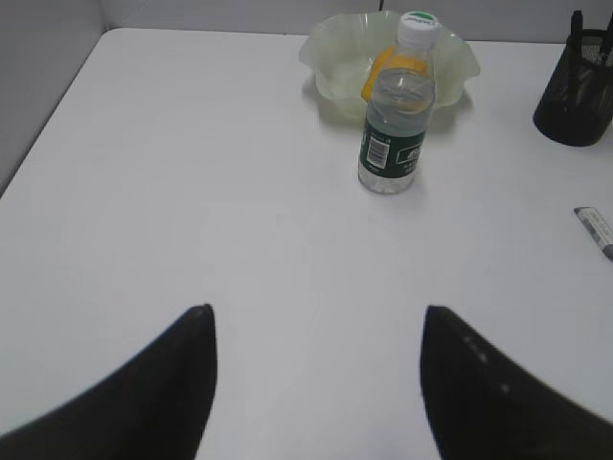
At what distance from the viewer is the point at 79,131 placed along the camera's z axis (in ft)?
1.739

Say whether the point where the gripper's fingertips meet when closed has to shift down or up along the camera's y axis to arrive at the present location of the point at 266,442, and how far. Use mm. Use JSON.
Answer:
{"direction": "down", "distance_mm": 119}

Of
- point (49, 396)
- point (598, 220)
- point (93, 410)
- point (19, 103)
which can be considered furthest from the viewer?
point (19, 103)

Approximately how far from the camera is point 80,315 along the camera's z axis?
38.0 cm

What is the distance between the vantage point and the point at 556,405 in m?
0.076

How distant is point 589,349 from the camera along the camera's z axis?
1.228 ft

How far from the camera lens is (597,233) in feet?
1.464

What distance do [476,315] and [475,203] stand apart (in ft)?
0.429

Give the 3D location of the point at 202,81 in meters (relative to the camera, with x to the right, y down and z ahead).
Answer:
(-0.133, -0.168, 0.605)

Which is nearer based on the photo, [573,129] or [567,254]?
[567,254]

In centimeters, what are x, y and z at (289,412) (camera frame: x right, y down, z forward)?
(-1.2, 14.1, 33.5)

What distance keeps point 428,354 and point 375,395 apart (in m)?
0.254

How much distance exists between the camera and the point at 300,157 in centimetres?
51.4

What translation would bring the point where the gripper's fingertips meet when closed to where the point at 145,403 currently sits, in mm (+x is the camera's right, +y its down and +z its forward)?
(-28, -5, -44)

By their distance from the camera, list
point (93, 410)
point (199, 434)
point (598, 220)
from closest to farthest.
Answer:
point (93, 410) → point (199, 434) → point (598, 220)

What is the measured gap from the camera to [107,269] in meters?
0.410

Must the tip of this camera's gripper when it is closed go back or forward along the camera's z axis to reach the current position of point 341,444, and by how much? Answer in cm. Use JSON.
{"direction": "forward", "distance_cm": 20.2}

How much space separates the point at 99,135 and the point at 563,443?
1.793 feet

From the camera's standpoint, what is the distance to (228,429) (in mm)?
326

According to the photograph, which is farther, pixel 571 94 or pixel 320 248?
pixel 571 94

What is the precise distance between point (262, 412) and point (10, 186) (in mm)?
341

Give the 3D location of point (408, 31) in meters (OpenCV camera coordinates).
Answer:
(0.080, -0.143, 0.372)

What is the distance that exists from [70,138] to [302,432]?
1.306 feet

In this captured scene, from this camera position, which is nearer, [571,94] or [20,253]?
[20,253]

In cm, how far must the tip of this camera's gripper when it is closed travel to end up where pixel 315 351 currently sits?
25.6

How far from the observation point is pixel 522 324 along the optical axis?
38.7 cm

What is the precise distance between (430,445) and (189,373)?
280 mm
